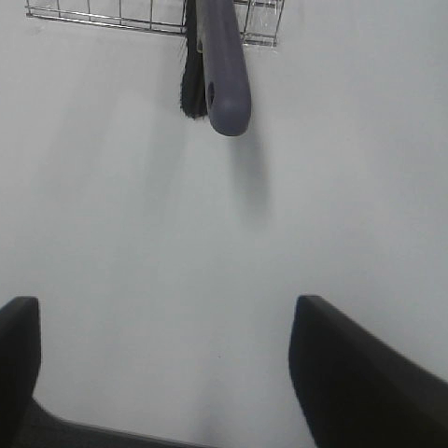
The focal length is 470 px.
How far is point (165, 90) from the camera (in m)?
0.50
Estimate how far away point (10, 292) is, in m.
0.37
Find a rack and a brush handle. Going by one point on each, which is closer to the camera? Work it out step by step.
Rack: pixel (147, 16), depth ≈ 57.3 cm
Brush handle: pixel (226, 77), depth ≈ 30.3 cm
Depths: 30.3 < 57.3
Closer to the camera: brush handle
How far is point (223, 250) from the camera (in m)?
0.40
